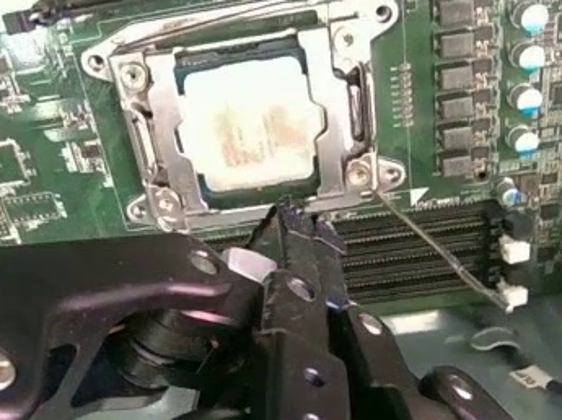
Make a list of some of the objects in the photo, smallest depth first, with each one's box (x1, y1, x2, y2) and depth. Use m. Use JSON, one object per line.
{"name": "silver cylindrical capacitor", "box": [513, 2, 549, 36], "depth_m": 0.195}
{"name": "silver cylindrical capacitor", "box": [510, 41, 546, 72], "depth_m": 0.201}
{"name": "silver cylindrical capacitor", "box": [508, 83, 544, 117], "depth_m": 0.208}
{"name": "silver cylindrical capacitor", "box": [507, 125, 541, 155], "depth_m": 0.216}
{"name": "silver cylindrical capacitor", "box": [494, 177, 525, 208], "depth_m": 0.228}

